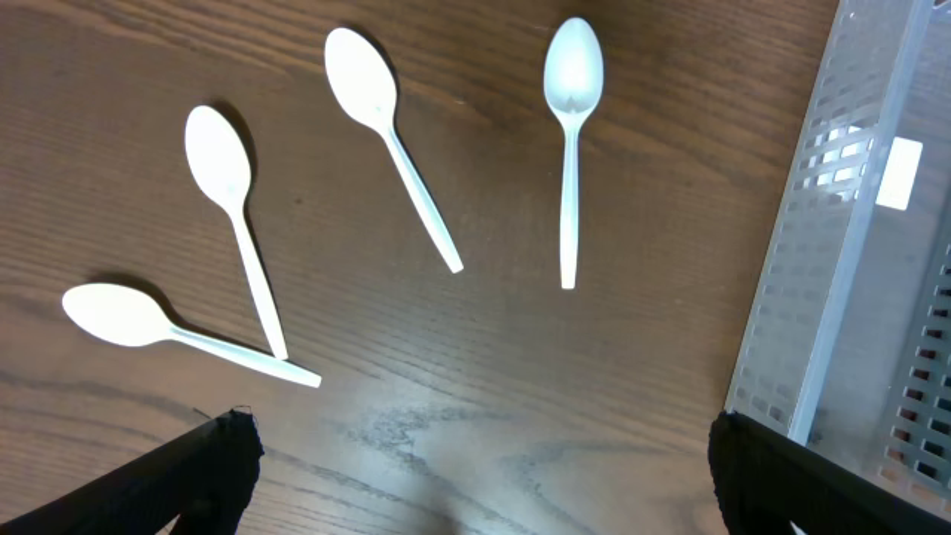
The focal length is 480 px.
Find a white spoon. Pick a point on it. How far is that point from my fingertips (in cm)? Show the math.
Where the fingertips would meet: at (475, 439), depth ≈ 9.5 cm
White spoon: at (216, 153), depth ≈ 30.6 cm
Ahead = object depth - fingertip depth = 30.6 - 9.5 = 21.1 cm
Right of the fingertips ≈ -16.7 cm
Down from the fingertips ≈ -10.7 cm
Straight-line distance = √(ahead² + right² + down²) = √(21.1² + (-16.7)² + (-10.7)²) = 29.0 cm
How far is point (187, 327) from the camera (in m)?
0.320
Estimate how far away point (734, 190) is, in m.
0.314
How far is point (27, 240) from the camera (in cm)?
31.8
